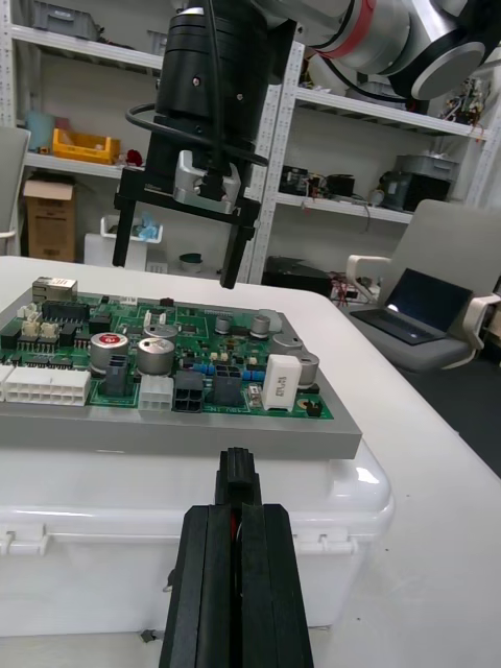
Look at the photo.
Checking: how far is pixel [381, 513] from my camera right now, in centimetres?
20.9
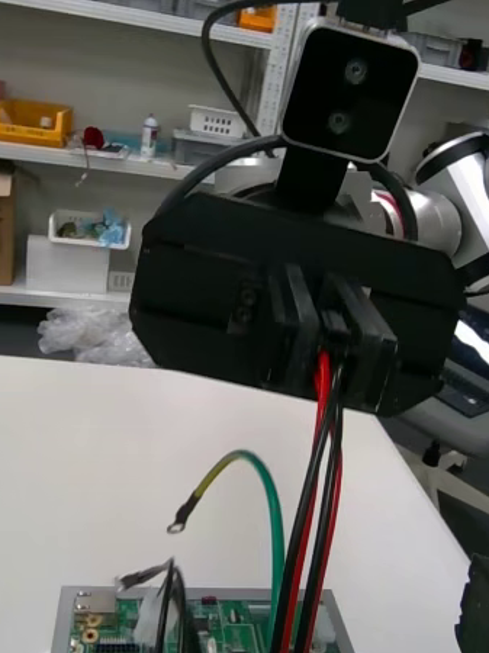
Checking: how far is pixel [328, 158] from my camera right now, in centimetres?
22.8
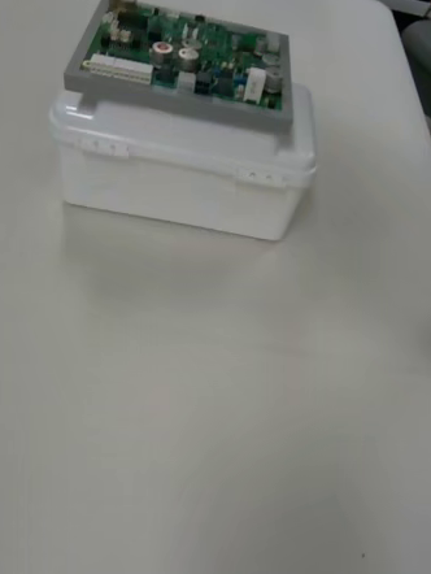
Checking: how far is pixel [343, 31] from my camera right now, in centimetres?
96.8
